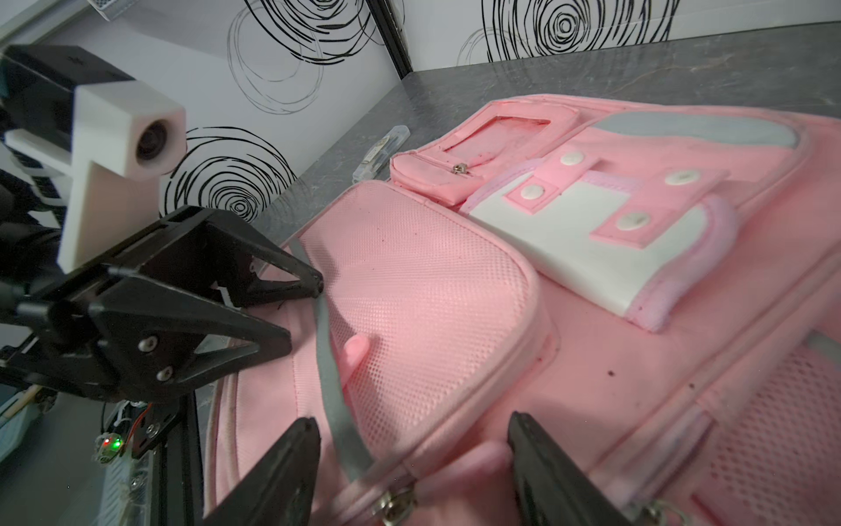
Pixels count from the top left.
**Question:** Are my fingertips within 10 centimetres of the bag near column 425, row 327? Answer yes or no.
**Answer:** yes

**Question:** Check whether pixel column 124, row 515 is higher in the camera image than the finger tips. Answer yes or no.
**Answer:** no

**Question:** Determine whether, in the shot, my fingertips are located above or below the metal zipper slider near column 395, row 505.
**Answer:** above

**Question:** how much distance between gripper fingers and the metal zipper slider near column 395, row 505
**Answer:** 2.1 centimetres

